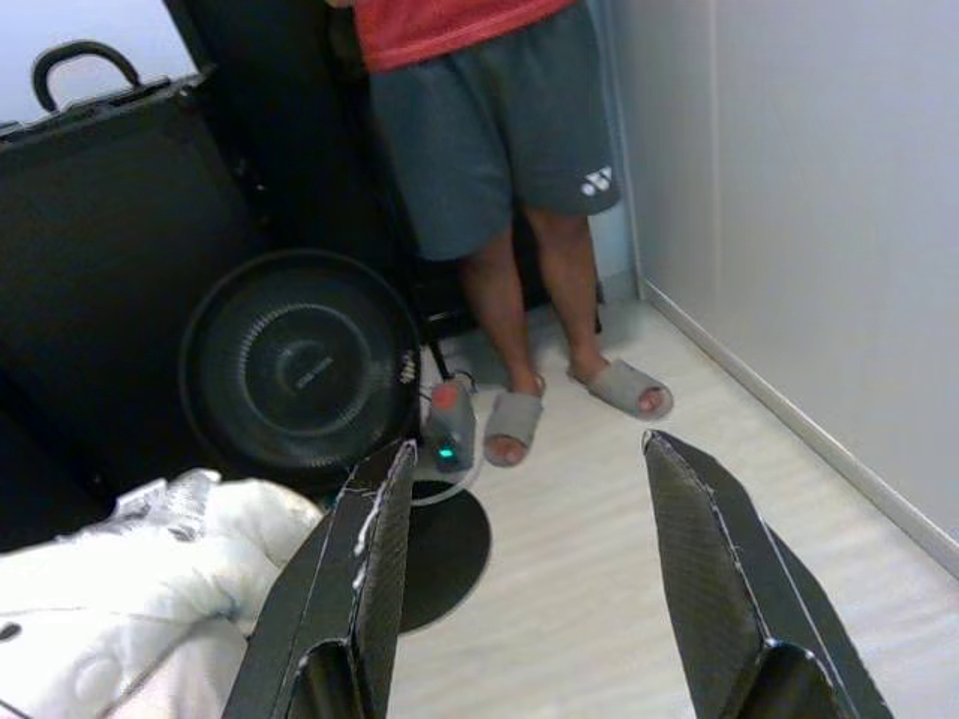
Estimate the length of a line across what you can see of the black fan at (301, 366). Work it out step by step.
True size ~ 33.1 cm
Edge pixels: (205, 441), (396, 294)
Apparent size = sqrt((396 - 205)**2 + (441 - 294)**2) = 241 px
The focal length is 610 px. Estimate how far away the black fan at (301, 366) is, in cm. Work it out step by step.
Depth = focal length * true size / apparent size = 610 * 33.1 / 241 = 83.8 cm
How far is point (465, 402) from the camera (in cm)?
130.2
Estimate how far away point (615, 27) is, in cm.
123.2
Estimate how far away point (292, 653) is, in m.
0.068
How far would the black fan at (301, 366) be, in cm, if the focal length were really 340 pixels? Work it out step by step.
Depth = focal length * true size / apparent size = 340 * 33.1 / 241 = 46.7 cm
